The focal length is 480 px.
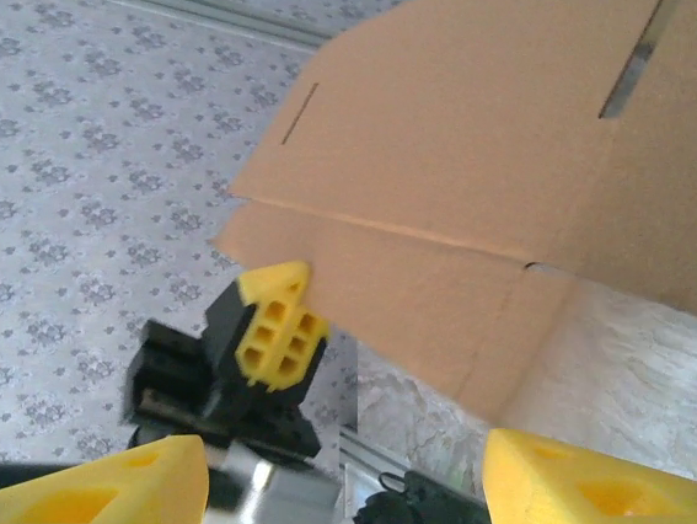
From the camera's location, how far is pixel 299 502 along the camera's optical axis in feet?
0.597

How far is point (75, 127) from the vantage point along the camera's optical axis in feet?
2.316

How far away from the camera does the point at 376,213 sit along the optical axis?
0.227m

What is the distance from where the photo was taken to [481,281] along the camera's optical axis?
0.157 m

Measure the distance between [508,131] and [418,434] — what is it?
0.603 m

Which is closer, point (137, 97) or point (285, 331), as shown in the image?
point (285, 331)

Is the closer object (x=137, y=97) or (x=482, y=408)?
(x=482, y=408)

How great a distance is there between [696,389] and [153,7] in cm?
86.8

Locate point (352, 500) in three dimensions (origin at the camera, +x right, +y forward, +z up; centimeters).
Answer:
(0.7, 86.1, -43.3)

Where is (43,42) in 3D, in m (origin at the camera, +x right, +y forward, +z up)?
(-0.444, 0.690, 0.319)

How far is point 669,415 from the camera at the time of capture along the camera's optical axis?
1.349 feet

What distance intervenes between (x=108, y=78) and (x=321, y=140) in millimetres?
577

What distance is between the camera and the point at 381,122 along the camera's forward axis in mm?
266

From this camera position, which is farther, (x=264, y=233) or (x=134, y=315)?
(x=134, y=315)

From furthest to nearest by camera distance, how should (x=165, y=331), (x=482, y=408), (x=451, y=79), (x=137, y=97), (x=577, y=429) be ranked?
(x=137, y=97) → (x=577, y=429) → (x=165, y=331) → (x=451, y=79) → (x=482, y=408)

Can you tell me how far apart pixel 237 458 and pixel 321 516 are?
0.133 ft

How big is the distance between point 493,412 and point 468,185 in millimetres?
91

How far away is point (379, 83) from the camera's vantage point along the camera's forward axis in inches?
11.60

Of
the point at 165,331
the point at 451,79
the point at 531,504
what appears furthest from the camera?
the point at 165,331

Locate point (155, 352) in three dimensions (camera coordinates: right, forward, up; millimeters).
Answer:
(-100, 244, -47)

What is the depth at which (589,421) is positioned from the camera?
0.474 meters

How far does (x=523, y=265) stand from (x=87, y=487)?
0.127 metres

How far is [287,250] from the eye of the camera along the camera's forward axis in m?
0.285
